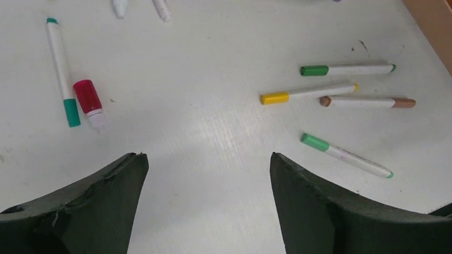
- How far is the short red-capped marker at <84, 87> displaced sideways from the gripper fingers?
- For the fingers to line up with the short red-capped marker at <84, 87>, the hand should shift 5.2 inches left.
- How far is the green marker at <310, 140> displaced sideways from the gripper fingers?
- For the fingers to line up with the green marker at <310, 140>, the hand should shift 4.9 inches right.
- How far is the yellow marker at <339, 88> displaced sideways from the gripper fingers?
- For the fingers to line up with the yellow marker at <339, 88>, the hand should shift 6.3 inches right.
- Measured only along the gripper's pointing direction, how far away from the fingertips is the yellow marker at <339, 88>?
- Along where the gripper points, the separation between its tips and the yellow marker at <339, 88> is 6.5 inches.
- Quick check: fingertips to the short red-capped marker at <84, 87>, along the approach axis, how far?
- The approach-axis offset between the TCP and the short red-capped marker at <84, 87> is 5.3 inches.
